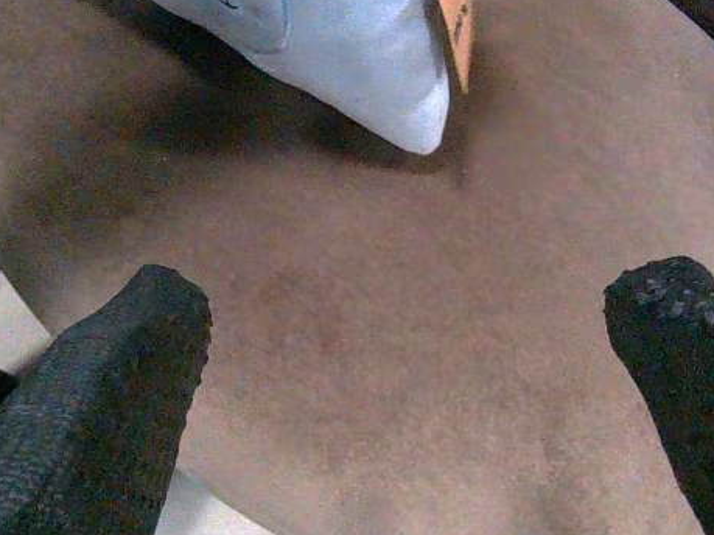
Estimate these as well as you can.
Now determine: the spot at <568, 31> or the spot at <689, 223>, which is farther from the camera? The spot at <568, 31> is the more distant one.
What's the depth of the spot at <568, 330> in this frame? 11.6 inches from the camera.
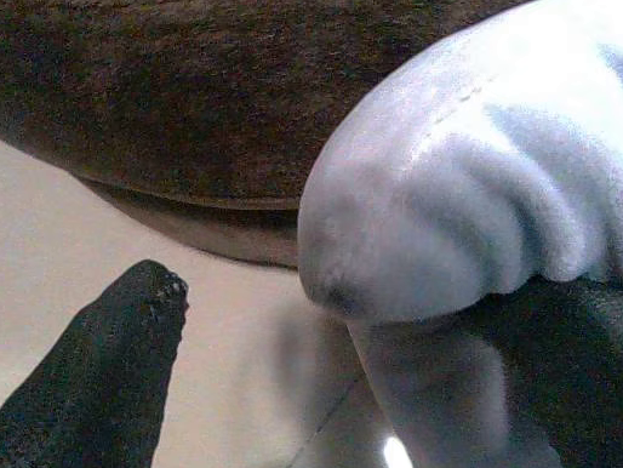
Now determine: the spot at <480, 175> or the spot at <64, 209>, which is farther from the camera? The spot at <64, 209> is the more distant one.
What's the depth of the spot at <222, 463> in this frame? 16.1 inches from the camera.
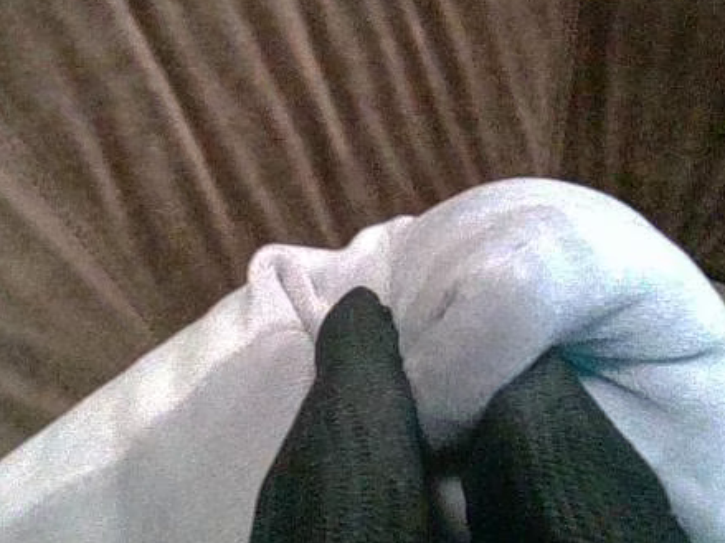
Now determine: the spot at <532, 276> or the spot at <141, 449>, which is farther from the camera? The spot at <141, 449> is the more distant one.
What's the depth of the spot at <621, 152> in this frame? 19.1 inches from the camera.
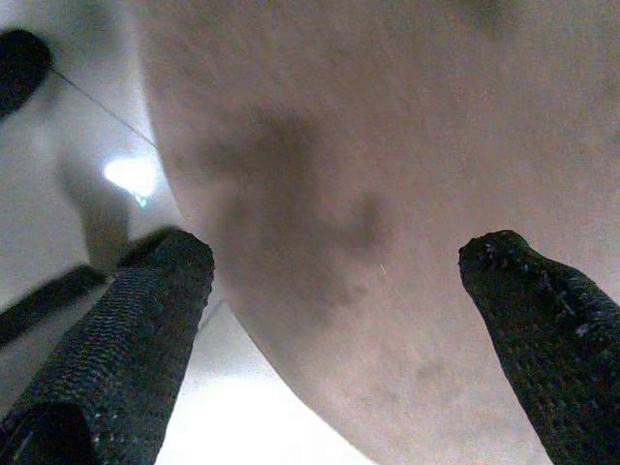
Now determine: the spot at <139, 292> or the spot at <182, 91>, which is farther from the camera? The spot at <182, 91> is the more distant one.
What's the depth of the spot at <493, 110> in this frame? 8.9 inches from the camera.
